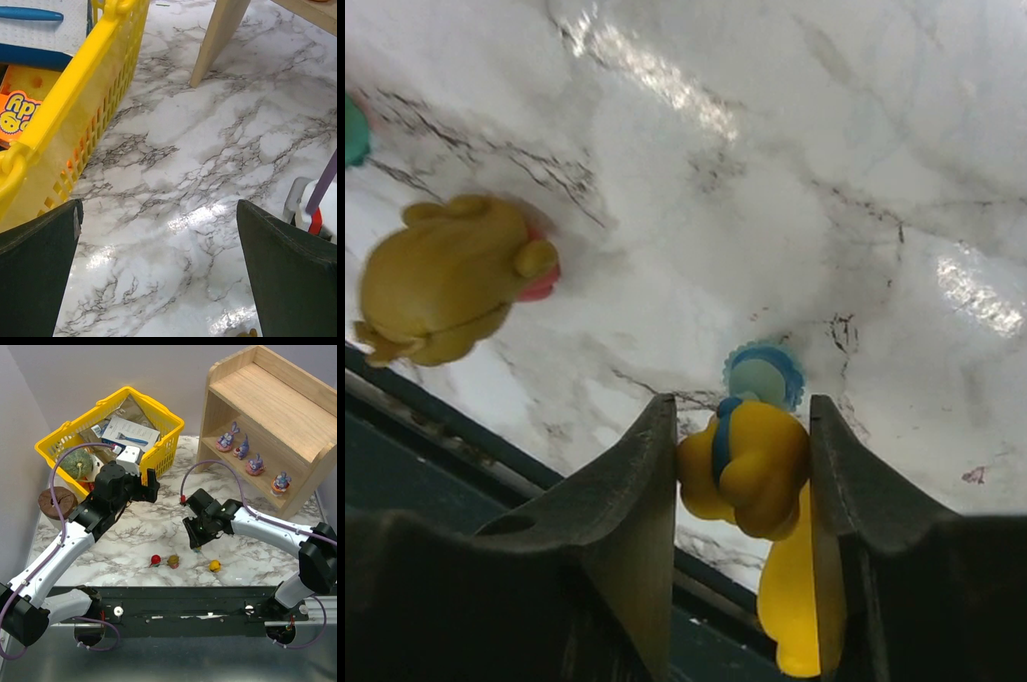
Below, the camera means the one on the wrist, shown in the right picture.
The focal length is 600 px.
**Question:** Would the olive toy near <444, 277> go between two walls 1.9 in apart?
A. Yes
B. No
**Answer:** A.

**Question:** Quick question, how long is the olive toy near <444, 277>?
A. 4 in
B. 2 in
**Answer:** B.

**Question:** What's the distance from my viewpoint to the olive toy near <444, 277>?
A. 4 in
B. 6 in
**Answer:** B.

